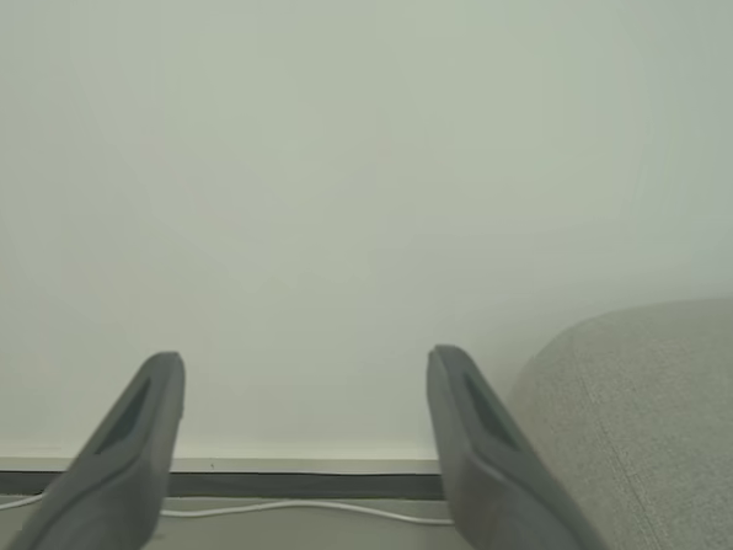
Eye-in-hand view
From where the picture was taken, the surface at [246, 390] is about 67 centimeters away.
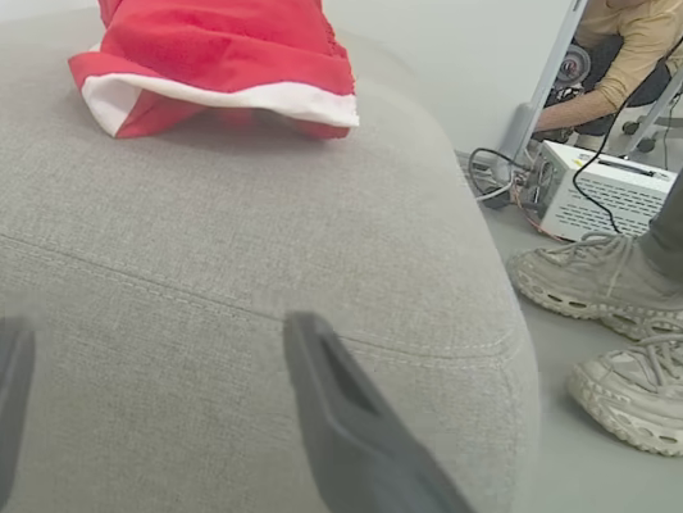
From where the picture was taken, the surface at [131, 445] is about 28 centimeters away.
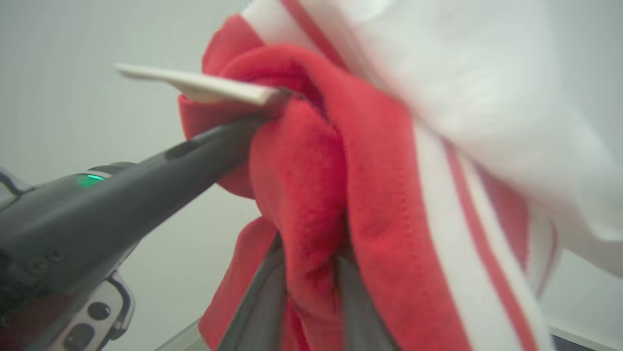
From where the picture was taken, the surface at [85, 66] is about 47 centimeters away.
